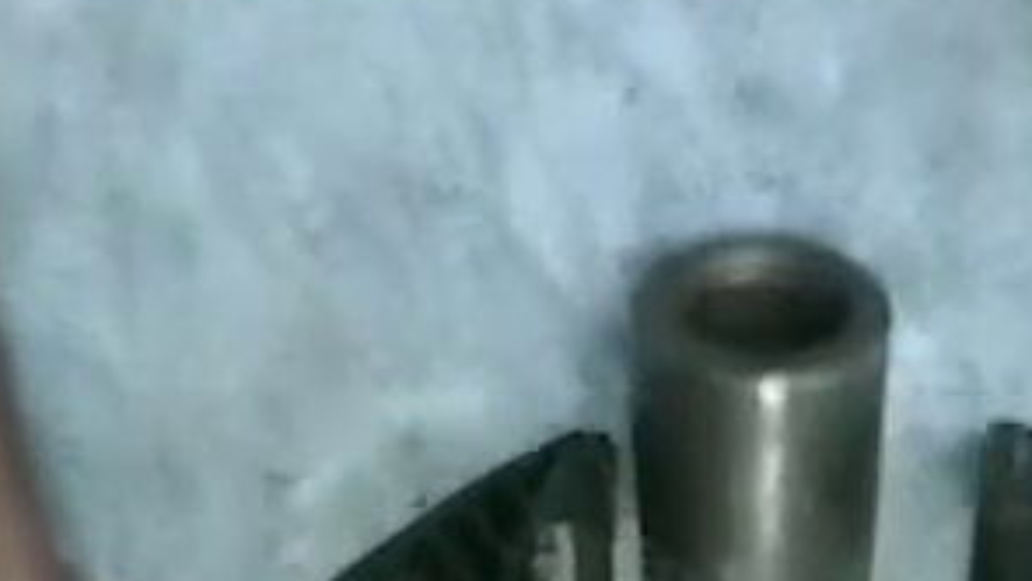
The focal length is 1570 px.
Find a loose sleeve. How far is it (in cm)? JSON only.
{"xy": [757, 470], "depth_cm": 10.5}
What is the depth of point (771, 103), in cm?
10.7
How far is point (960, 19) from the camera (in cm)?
10.3
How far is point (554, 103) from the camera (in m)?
0.107
